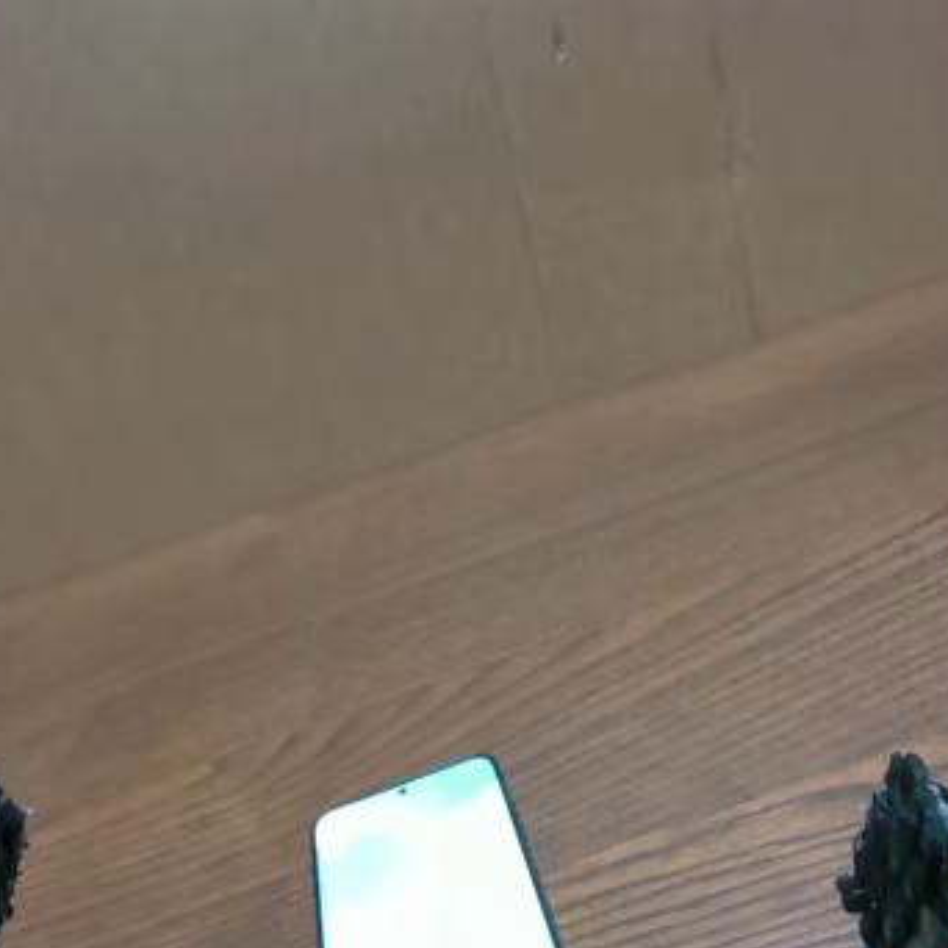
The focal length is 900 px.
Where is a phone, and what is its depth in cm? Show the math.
Pixel: (433, 902)
Edges: (316, 891), (534, 876)
Span in the image = √((534 - 316)² + (891 - 876)²) = 219 px
Actual span ≈ 7.8 cm
Distance from the camera = focal length × actual span / span in the image = 900 × 7.8 / 219 = 32.1 cm
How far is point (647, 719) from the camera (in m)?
0.352
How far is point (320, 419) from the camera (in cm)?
62.0
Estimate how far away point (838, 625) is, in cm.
36.8
